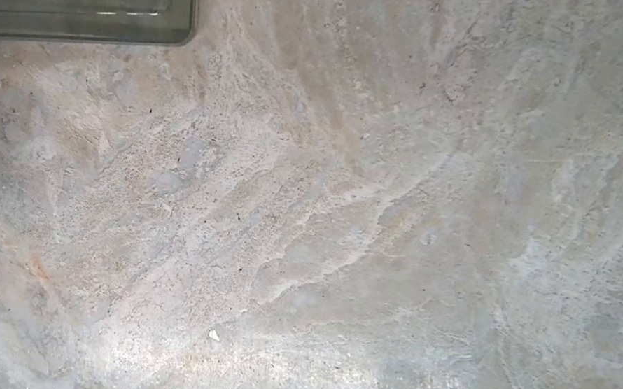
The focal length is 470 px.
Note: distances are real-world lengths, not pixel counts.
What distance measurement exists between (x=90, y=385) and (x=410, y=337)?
0.207 meters

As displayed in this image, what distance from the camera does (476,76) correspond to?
271 mm

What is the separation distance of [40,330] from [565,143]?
0.333 metres

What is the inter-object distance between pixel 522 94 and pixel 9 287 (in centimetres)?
33.7

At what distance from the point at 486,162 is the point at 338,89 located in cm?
8.5

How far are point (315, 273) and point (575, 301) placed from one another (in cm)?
13.0

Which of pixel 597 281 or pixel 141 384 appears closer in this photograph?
pixel 597 281

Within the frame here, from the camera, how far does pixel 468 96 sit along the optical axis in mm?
272

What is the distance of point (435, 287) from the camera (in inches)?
11.01

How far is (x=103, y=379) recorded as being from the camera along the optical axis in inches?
11.68

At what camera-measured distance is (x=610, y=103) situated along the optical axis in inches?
10.57

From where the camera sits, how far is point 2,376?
302mm

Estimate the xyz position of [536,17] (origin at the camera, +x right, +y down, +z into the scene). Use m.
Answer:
(0.109, -0.084, 0.267)

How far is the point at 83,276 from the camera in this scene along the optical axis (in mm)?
294

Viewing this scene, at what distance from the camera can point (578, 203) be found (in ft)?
0.894

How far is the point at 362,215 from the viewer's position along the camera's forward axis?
0.280 metres

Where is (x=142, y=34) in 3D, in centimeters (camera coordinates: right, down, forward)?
(-10.8, -9.4, 28.0)

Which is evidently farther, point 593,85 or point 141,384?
point 141,384

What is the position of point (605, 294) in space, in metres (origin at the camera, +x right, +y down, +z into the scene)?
(0.141, 0.046, 0.275)

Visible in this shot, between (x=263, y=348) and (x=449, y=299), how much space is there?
0.355 feet
